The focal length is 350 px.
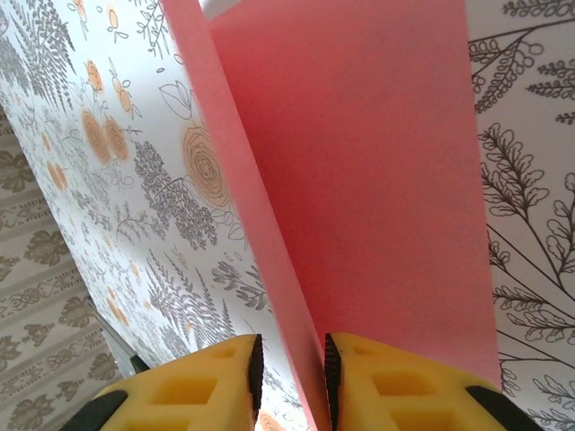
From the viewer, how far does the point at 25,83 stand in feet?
1.126

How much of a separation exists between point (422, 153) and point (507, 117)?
0.067 feet

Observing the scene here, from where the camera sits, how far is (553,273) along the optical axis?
0.078 meters

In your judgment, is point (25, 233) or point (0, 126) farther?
point (25, 233)

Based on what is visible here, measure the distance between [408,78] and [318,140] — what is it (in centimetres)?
3.4

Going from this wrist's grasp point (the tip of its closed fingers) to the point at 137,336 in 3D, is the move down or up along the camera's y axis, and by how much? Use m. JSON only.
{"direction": "down", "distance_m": 0.124}

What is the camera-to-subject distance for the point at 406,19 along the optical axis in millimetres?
79

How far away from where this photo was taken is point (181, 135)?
170 millimetres

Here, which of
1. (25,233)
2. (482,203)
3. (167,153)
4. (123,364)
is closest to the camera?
(482,203)

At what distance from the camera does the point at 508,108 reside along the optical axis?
7.2 cm

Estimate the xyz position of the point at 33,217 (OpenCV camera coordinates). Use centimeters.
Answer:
(-43.8, 0.4, 59.2)

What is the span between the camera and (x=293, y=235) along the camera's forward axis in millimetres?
138

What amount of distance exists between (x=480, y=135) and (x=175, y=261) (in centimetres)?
21.3

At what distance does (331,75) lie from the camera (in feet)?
0.319

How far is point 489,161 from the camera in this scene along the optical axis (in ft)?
0.257

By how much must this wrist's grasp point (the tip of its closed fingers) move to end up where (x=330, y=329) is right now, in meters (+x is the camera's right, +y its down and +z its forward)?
(0.015, 0.012, 0.052)

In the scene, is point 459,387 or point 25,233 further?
point 25,233

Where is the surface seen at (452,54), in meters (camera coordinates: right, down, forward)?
(0.035, -0.035, 0.075)

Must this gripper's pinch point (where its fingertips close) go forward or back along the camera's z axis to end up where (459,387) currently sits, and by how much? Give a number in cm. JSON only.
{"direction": "back", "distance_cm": 3.1}

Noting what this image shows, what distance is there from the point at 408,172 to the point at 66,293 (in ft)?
2.393

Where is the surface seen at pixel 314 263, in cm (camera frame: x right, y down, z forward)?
(0.9, 1.9, 13.6)

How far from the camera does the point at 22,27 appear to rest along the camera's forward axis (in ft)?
0.909

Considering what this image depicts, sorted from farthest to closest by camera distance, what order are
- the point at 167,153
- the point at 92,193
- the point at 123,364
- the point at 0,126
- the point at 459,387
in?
the point at 123,364 → the point at 0,126 → the point at 92,193 → the point at 167,153 → the point at 459,387

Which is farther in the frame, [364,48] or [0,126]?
[0,126]

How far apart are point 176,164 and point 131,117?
0.046 m

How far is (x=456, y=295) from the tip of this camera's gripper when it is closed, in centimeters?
4.8
